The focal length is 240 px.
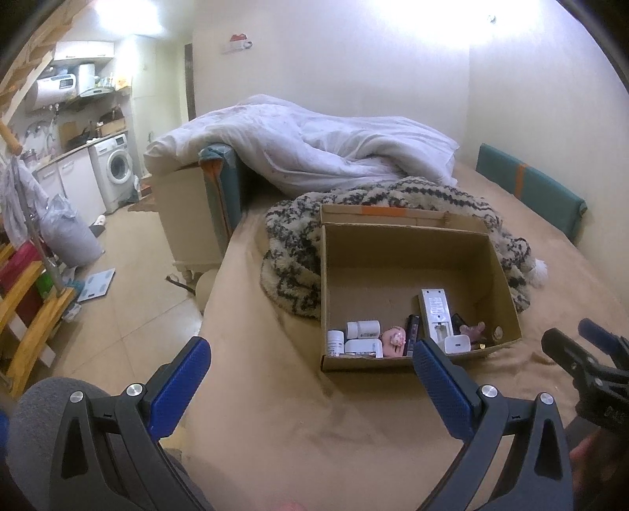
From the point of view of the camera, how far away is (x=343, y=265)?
16.00 inches

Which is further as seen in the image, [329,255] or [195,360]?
[329,255]

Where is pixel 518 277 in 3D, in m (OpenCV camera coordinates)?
(0.400, 0.020, 0.342)

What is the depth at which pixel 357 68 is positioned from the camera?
1.230 m

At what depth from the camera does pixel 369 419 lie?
0.811ft

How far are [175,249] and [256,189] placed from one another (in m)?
0.515

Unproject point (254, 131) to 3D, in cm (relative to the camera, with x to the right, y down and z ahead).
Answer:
(-14.2, -33.6, 52.2)

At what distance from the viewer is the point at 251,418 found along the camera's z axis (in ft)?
0.809

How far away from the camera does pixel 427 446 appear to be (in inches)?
8.24

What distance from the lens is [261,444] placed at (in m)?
0.221

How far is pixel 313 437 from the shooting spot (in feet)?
0.759

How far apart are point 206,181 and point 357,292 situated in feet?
1.497

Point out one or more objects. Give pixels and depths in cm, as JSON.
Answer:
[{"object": "tiled floor", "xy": [130, 283], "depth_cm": 108.4}]

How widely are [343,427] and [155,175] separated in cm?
94.5

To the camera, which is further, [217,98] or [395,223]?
[217,98]

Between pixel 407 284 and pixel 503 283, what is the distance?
0.166 metres

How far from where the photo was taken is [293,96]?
136.5cm

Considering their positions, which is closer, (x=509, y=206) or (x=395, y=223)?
(x=395, y=223)
